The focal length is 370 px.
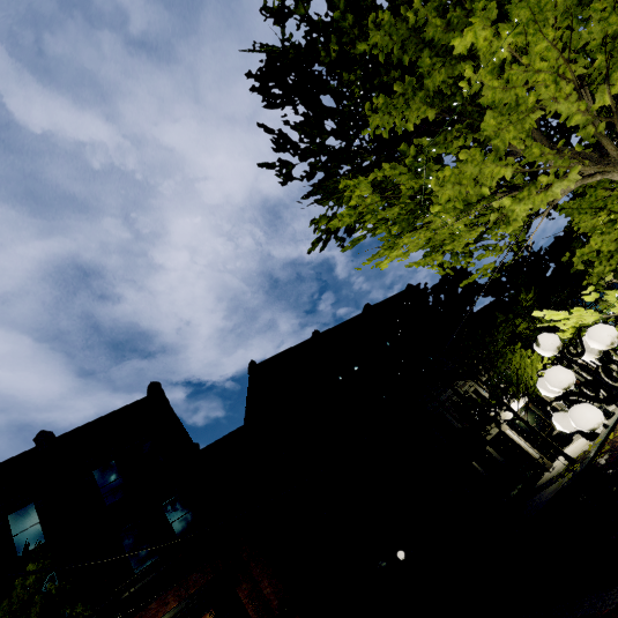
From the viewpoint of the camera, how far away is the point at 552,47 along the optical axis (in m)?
3.95

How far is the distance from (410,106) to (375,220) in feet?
4.73

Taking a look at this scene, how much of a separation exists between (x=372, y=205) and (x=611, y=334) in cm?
294

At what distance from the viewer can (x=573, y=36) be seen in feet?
12.8

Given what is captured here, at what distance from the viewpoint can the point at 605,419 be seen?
19426 millimetres

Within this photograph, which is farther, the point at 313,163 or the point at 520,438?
the point at 520,438

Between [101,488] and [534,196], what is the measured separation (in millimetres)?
18336

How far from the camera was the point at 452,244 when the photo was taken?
21.3 feet

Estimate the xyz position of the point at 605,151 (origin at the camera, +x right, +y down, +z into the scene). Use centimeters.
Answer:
(345, -182, 453)

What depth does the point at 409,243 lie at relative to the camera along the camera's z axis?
6154mm

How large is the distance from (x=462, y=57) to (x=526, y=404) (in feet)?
60.2

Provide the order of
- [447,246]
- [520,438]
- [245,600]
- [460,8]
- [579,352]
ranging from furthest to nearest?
[520,438]
[245,600]
[447,246]
[460,8]
[579,352]

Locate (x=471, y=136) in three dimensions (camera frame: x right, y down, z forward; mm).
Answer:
(2097, -2213, 4964)

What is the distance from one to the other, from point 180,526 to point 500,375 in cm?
1545

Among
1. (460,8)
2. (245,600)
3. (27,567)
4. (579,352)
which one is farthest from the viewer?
(245,600)

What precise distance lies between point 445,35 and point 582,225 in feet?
11.1

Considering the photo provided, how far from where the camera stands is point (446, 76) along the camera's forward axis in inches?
184

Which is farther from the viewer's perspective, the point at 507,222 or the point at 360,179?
the point at 360,179

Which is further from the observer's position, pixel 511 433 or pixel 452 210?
pixel 511 433

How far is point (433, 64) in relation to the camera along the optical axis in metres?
4.61

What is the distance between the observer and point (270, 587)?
1366 cm

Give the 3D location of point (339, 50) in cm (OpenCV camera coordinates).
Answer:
(42, -367, 545)

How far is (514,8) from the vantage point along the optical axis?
3859 millimetres
